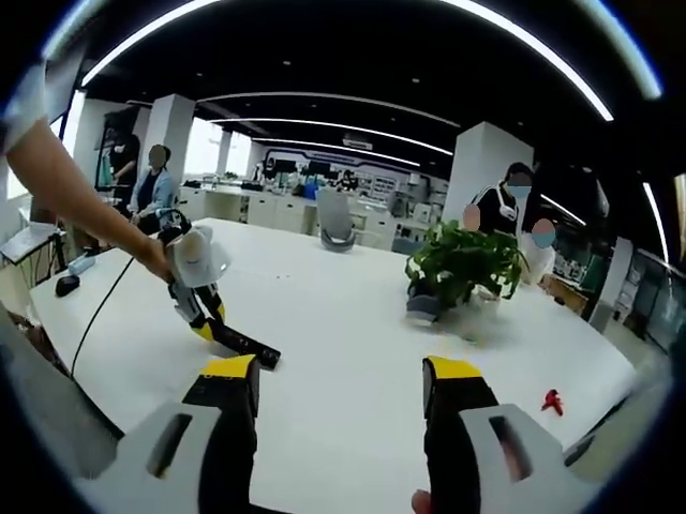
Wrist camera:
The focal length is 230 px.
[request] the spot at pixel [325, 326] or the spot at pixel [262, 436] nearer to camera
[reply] The spot at pixel [262, 436]
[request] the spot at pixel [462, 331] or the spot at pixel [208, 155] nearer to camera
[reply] The spot at pixel [462, 331]
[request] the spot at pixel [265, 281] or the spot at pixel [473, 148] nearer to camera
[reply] The spot at pixel [265, 281]
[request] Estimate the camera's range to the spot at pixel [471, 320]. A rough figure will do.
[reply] 0.51 m
